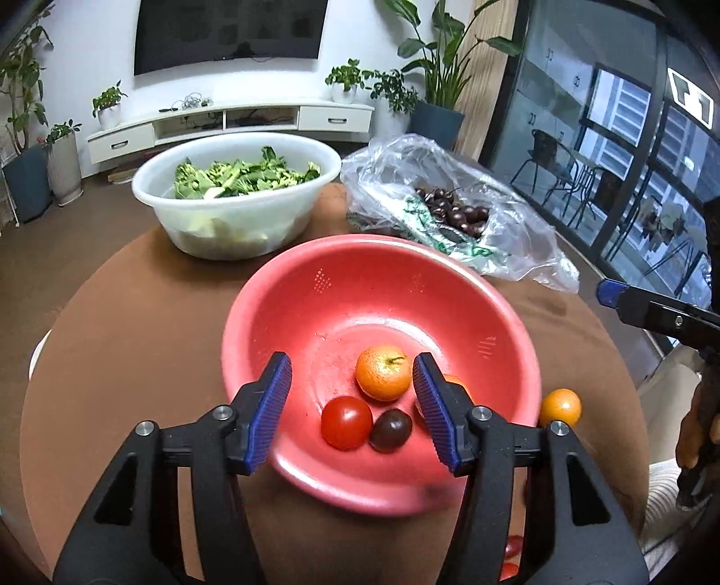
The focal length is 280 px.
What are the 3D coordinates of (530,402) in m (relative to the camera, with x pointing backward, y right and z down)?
(-0.130, 0.106, 0.067)

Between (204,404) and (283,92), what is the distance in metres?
2.163

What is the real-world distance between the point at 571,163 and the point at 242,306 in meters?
2.981

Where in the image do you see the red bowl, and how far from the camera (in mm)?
[314, 288], 212 mm

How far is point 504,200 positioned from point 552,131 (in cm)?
323.2

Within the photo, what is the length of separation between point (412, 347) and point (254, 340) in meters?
0.127

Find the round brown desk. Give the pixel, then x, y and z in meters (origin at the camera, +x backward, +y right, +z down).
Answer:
(134, 341), at (-0.178, -0.181, 0.044)

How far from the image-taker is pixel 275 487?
130 millimetres

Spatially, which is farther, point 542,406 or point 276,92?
point 276,92

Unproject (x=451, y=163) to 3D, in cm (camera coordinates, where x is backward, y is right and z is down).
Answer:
(-30.8, 12.4, -15.8)

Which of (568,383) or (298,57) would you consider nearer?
(568,383)

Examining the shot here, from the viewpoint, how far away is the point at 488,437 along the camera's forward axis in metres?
0.064

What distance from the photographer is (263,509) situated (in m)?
0.119

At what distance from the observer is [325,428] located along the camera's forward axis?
0.145 meters

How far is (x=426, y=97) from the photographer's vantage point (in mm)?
1786

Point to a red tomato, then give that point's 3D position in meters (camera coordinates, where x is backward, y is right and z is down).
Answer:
(346, 422), at (-0.143, -0.003, 0.074)

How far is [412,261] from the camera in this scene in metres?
0.226

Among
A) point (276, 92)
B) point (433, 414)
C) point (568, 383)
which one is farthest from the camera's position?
point (276, 92)

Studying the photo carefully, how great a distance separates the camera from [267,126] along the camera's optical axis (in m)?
1.589

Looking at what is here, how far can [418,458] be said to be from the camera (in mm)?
149
